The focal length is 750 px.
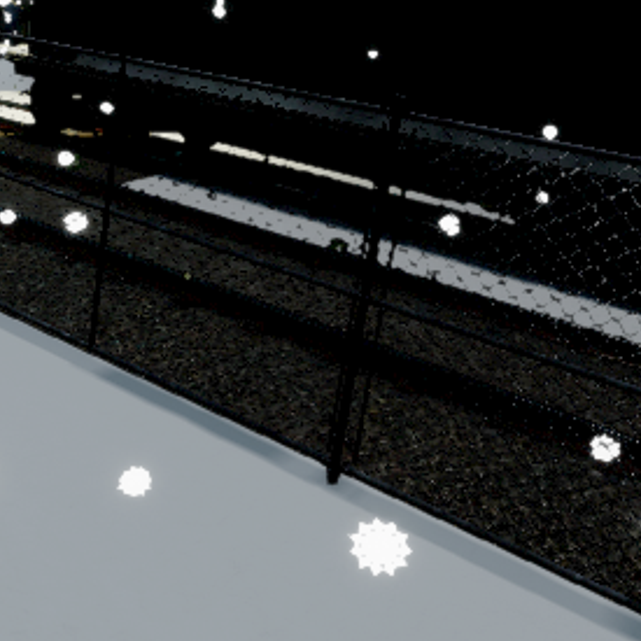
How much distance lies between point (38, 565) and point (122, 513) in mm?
524

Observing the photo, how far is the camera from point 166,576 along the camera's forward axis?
3608 mm

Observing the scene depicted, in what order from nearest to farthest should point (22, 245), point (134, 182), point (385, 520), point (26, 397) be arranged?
1. point (385, 520)
2. point (26, 397)
3. point (22, 245)
4. point (134, 182)

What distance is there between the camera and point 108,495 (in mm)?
4104

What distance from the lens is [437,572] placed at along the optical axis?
392 centimetres

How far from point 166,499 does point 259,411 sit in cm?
109

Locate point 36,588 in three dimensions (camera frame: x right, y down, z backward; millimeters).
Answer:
(-1171, 1066, -3412)

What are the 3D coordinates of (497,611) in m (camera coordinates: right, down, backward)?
(0.83, 1.30, -3.71)

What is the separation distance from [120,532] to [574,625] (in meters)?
2.17

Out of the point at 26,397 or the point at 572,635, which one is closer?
the point at 572,635

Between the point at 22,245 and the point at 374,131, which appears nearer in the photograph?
the point at 22,245

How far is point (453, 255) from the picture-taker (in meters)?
9.64

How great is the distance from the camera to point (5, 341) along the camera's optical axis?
5660 mm

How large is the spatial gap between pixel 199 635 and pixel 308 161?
7962 millimetres

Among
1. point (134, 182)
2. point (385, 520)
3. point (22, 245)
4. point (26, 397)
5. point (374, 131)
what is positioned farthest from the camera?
point (134, 182)

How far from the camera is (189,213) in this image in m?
9.09

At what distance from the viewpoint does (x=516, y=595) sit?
384 cm

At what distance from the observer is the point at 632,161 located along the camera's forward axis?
3229mm

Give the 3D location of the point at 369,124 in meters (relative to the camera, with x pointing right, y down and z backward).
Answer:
(0.67, -2.68, -9.67)

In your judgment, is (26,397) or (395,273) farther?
(395,273)

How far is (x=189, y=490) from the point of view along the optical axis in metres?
4.25

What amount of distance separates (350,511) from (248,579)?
0.80 metres

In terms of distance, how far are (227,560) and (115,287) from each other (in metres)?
3.44
